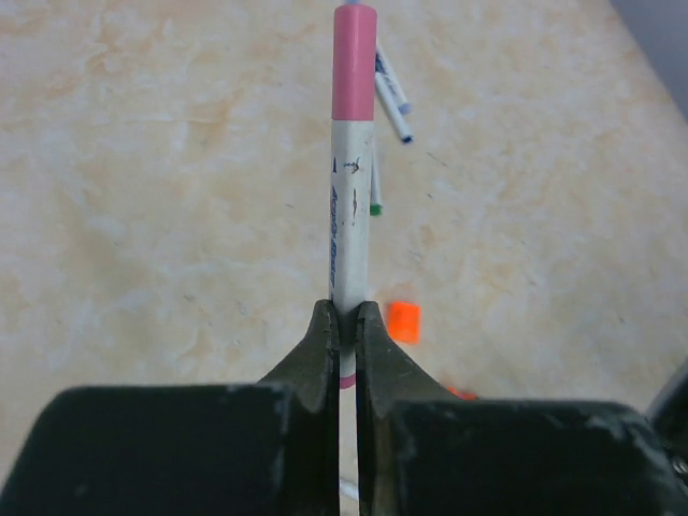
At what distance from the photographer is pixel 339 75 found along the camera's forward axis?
115 millimetres

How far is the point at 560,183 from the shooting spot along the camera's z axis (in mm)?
449

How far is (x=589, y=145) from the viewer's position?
0.475 meters

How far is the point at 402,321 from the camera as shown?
0.345 m

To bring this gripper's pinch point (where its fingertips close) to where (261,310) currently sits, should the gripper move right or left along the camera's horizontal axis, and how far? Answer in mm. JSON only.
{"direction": "left", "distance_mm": 68}

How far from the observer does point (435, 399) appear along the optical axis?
68mm

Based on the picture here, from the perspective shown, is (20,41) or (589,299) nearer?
(20,41)

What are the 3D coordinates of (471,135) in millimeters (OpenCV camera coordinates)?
(122, -123, 421)

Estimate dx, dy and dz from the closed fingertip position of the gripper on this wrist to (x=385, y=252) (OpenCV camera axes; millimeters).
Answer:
(30, -25, 215)

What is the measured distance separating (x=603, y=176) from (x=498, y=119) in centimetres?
14.7

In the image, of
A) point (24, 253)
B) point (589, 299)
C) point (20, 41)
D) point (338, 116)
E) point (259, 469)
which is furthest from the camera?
point (589, 299)

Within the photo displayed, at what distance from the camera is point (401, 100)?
388mm

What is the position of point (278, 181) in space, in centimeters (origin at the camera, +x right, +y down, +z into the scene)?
(-5.8, -6.4, 34.6)

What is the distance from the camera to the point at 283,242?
33.7 cm

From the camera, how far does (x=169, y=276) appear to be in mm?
304

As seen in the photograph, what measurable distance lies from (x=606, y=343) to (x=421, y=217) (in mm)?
238

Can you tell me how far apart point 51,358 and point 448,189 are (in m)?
0.342

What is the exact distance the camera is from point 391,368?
0.289ft

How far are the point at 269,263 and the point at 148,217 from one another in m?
0.094

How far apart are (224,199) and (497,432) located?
0.321 metres

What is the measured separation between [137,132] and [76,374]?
178 mm

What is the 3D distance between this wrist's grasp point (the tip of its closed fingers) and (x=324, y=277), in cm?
19.4

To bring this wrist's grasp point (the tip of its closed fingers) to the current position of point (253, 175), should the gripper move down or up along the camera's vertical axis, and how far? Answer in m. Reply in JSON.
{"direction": "up", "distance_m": 0.086}

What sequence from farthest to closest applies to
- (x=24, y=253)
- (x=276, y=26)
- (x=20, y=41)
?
(x=276, y=26) → (x=20, y=41) → (x=24, y=253)

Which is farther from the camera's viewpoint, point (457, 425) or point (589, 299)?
point (589, 299)

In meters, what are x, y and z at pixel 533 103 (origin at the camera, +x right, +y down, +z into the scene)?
(0.203, -0.170, 0.459)

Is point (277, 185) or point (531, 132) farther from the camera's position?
point (531, 132)
